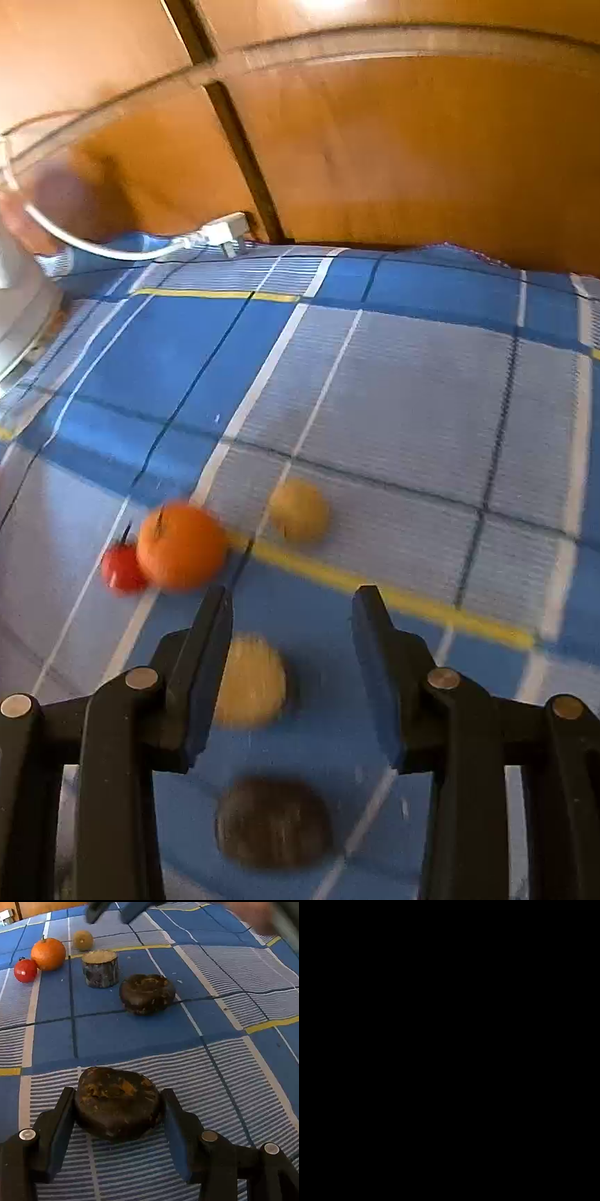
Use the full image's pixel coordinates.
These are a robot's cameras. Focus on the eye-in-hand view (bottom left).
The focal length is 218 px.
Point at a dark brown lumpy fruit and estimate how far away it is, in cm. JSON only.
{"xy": [117, 1103], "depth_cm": 10.2}
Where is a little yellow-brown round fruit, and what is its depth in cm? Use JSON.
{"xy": [83, 940], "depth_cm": 24.6}
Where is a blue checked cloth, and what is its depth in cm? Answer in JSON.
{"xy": [244, 1072], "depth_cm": 13.6}
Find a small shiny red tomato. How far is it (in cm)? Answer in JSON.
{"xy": [25, 969], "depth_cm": 20.5}
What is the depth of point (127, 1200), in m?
0.088
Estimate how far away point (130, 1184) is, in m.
0.094
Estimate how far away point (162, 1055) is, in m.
0.151
